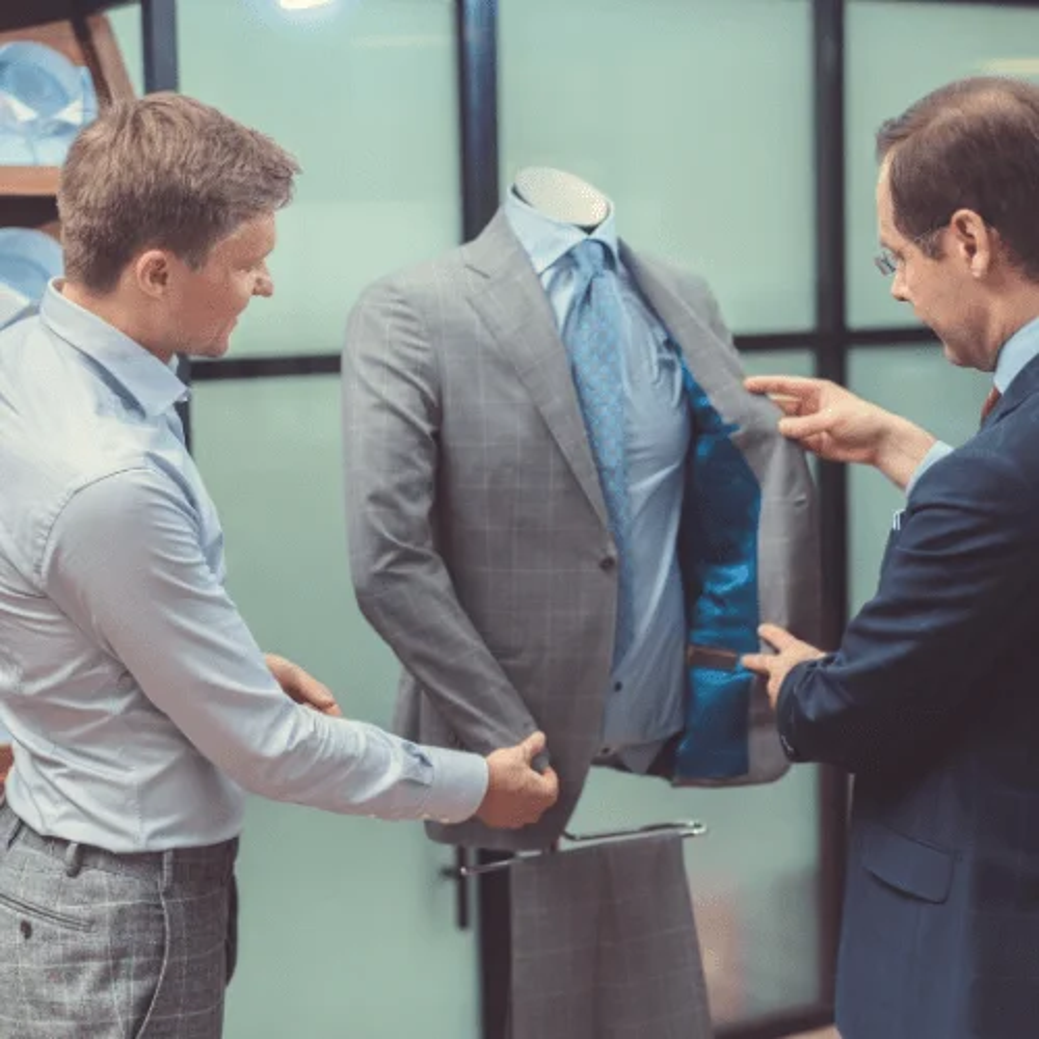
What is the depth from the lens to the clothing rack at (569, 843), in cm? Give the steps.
Edge pixels: (442, 869), (707, 827)
Physical size across the view ≈ 41.6 cm
Apparent size = √((707 − 442)² + (869 − 827)²) = 268 px
Focal length ≈ 1810 px
Distance from the camera = focal length × physical size ÷ apparent size = 1810 × 41.6 ÷ 268 = 281.0 cm
